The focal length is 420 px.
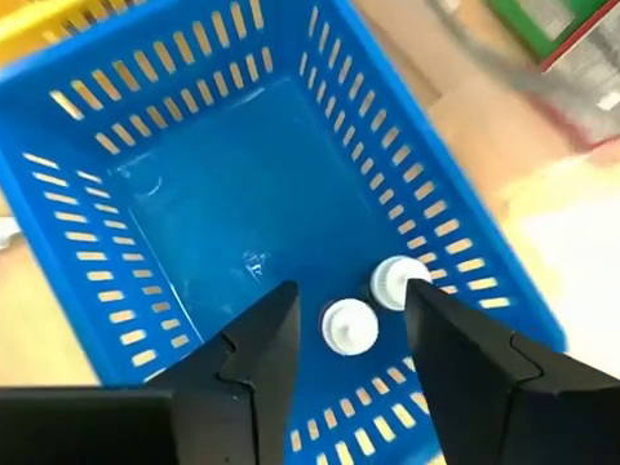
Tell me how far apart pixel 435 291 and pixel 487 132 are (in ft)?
0.387

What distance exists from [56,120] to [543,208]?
0.190 meters

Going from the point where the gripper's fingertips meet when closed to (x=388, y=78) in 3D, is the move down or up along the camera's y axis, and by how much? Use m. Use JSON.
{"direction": "up", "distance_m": 0.064}

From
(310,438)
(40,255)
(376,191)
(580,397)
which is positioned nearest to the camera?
(580,397)

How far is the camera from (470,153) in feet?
0.594

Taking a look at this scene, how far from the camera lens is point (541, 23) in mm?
166

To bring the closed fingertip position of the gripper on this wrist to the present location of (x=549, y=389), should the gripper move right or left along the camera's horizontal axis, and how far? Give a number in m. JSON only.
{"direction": "right", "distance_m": 0.018}

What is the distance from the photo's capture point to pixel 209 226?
0.171m

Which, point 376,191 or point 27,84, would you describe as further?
point 376,191

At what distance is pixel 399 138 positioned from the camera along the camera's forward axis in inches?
5.25

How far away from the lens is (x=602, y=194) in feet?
0.587

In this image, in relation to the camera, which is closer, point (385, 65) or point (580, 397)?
point (580, 397)

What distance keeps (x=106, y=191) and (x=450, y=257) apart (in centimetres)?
12.9

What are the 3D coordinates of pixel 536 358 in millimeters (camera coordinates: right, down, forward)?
(35, 19, 63)

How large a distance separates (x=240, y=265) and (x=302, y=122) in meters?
0.065

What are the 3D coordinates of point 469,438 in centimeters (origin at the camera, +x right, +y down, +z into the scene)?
(2.7, 3.5, 7.1)

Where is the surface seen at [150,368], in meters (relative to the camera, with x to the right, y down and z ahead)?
(-0.048, 0.041, 0.127)

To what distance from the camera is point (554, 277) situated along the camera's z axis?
0.173 meters

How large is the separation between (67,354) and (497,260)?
6.24 inches

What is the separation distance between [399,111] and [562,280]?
0.357 feet

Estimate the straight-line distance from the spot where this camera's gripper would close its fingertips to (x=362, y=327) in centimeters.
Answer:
2.0

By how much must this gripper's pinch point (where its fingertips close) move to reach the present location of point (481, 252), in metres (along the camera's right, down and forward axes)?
(0.038, -0.012, 0.016)

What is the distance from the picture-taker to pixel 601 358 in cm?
16.9

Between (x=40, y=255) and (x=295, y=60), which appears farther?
(x=295, y=60)

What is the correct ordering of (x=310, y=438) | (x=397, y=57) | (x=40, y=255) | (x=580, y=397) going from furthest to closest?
1. (x=397, y=57)
2. (x=310, y=438)
3. (x=40, y=255)
4. (x=580, y=397)

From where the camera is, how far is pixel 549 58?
0.546 ft

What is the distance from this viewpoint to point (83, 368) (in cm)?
16.3
